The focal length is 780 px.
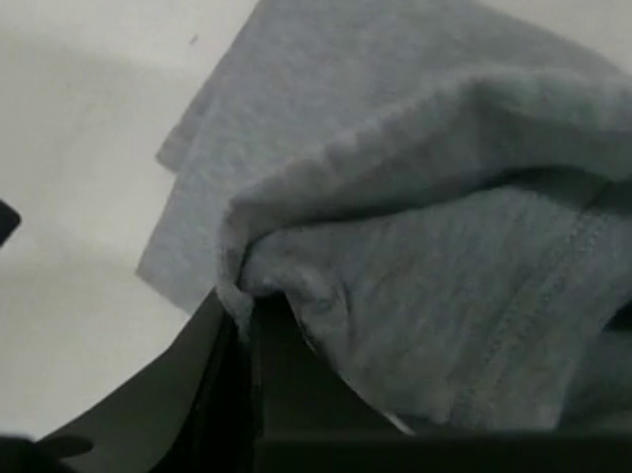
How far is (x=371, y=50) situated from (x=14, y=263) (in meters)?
0.218

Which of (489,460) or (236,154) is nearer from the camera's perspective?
(489,460)

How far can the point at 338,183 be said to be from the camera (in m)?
0.146

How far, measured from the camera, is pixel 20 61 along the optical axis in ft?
1.317

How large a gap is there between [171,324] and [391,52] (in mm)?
158

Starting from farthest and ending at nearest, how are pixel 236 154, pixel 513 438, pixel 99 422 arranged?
pixel 236 154
pixel 99 422
pixel 513 438

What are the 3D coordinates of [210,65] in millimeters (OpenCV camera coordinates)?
(-49, -79, 353)

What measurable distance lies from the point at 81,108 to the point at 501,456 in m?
0.378

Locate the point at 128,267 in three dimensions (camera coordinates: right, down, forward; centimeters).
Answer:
(-9.0, 1.5, 36.8)

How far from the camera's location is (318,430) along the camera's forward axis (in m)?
0.079

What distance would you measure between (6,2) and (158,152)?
137 millimetres

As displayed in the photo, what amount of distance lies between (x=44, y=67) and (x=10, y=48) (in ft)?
0.091

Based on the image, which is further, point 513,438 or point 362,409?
point 362,409

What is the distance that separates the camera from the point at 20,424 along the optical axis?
0.392 m

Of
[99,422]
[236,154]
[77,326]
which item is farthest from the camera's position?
[77,326]

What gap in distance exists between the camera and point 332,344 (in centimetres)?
15.3

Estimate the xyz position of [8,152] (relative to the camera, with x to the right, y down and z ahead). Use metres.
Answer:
(-0.164, -0.045, 0.402)

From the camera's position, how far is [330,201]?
14.9 cm

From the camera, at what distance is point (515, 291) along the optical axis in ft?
0.551

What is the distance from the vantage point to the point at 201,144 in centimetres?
35.0

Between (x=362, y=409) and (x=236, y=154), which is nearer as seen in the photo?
(x=362, y=409)

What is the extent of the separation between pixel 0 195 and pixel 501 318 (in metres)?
0.317

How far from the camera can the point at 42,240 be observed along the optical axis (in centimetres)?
39.0
